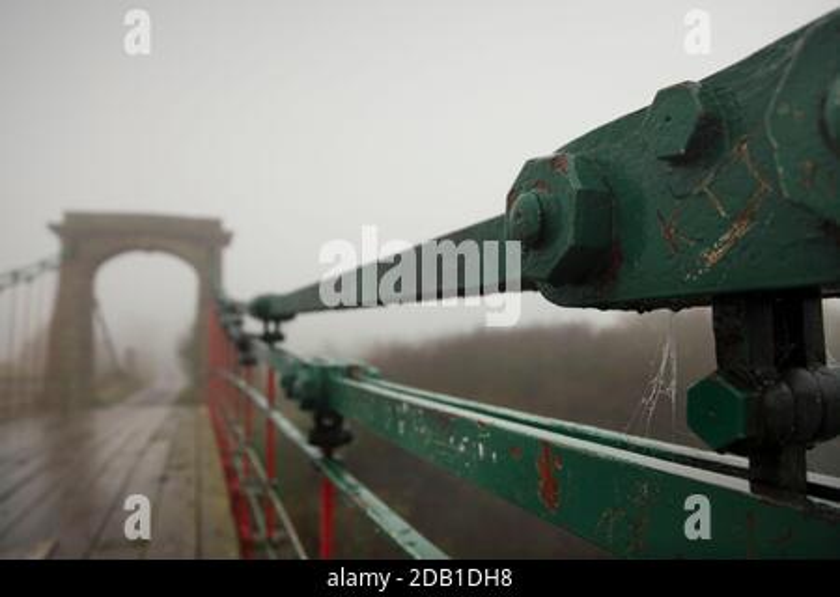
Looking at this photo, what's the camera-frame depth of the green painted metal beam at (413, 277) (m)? ~1.78 meters
